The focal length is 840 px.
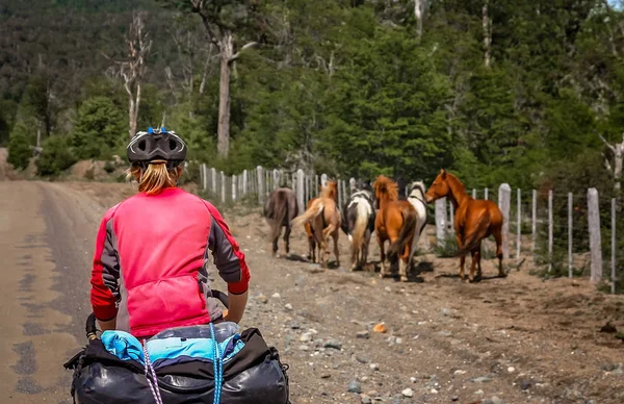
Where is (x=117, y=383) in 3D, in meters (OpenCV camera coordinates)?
(-0.73, 0.68, 3.13)

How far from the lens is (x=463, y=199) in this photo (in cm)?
1562

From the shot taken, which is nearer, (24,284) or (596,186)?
(24,284)

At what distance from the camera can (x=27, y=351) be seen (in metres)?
7.91

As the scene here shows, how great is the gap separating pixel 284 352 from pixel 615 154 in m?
13.9

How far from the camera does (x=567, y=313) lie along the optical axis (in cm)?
1175

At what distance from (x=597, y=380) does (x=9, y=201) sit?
21.5 metres

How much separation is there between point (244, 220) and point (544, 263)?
39.1ft

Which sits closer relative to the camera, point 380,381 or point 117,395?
point 117,395

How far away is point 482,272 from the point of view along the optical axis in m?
16.4

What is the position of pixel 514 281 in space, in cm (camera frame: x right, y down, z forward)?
(363, 143, 1509)

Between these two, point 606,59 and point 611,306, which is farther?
point 606,59

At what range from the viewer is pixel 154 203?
3.55 m

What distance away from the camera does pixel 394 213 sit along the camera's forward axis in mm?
14867

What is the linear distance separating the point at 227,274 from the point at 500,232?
12.1 meters

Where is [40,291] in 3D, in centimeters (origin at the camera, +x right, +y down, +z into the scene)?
(-357, 117, 1103)

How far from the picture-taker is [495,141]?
33188mm

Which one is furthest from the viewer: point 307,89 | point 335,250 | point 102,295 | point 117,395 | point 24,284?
point 307,89

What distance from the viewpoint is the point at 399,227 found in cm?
1477

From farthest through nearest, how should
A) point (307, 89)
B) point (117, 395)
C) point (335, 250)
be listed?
1. point (307, 89)
2. point (335, 250)
3. point (117, 395)

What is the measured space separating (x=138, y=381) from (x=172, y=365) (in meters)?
0.14

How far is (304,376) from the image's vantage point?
8.00 m

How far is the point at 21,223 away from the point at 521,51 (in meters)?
32.8
